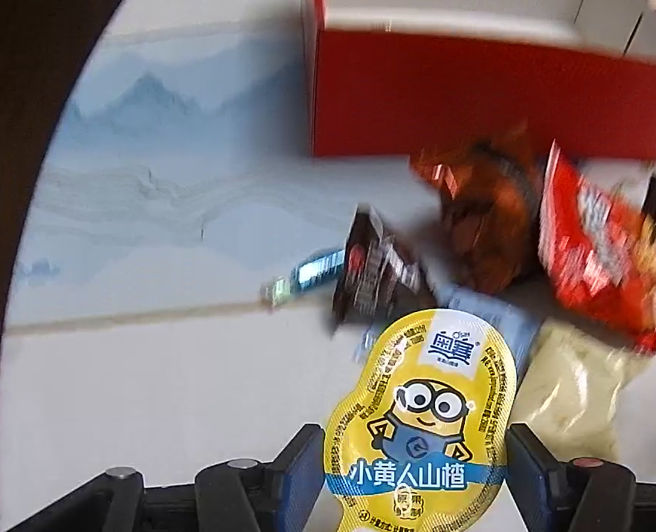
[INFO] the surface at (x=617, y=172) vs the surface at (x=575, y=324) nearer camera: The surface at (x=575, y=324)
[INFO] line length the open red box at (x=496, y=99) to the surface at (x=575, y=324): 15 cm
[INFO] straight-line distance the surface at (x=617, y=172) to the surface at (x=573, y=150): 4 cm
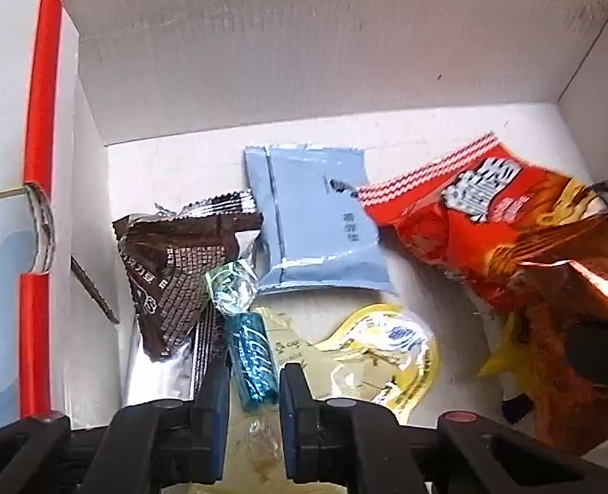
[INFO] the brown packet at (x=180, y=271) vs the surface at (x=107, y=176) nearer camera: The brown packet at (x=180, y=271)
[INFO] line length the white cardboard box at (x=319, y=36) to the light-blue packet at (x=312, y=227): 9 cm
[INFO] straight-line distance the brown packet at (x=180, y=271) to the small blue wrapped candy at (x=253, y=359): 4 cm
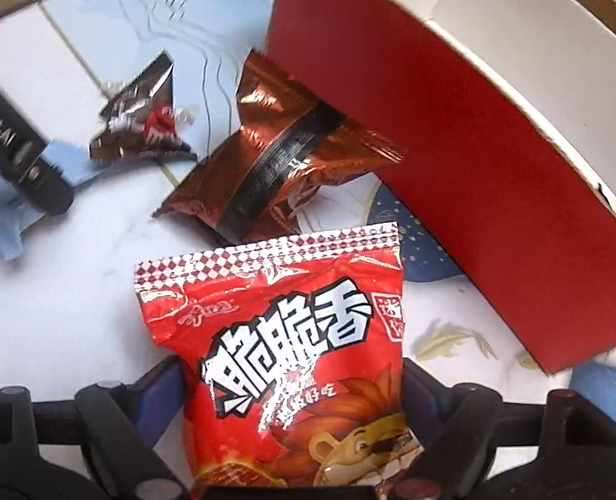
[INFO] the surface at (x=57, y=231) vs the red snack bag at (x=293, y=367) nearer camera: The red snack bag at (x=293, y=367)
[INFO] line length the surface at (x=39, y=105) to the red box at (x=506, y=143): 28 cm
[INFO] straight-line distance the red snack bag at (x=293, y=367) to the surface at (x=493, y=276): 14 cm
